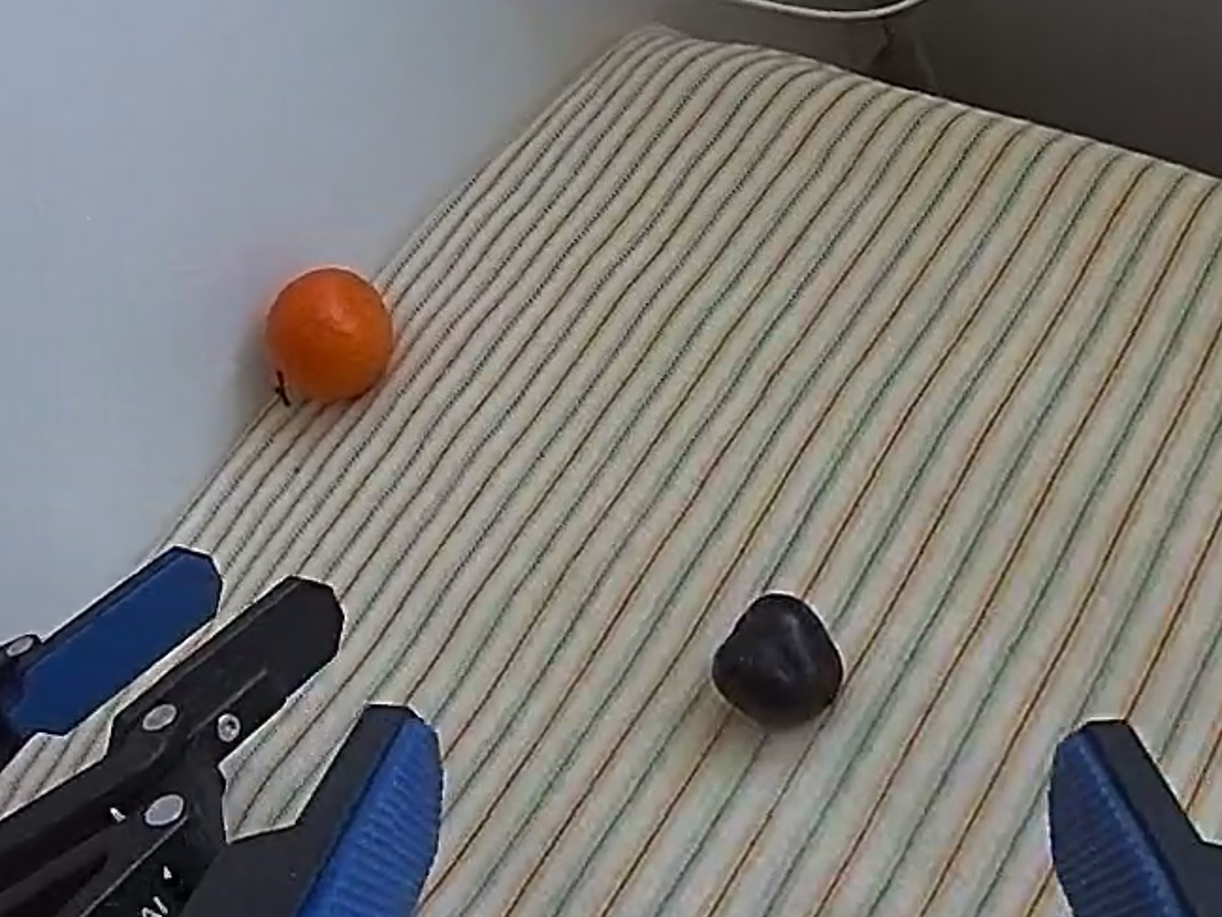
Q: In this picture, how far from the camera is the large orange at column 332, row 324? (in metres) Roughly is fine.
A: around 0.30 metres
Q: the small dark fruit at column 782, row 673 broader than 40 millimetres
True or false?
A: false
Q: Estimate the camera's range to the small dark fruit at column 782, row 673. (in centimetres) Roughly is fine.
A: around 22 centimetres
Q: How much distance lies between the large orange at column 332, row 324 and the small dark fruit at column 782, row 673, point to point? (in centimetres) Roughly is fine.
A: around 16 centimetres
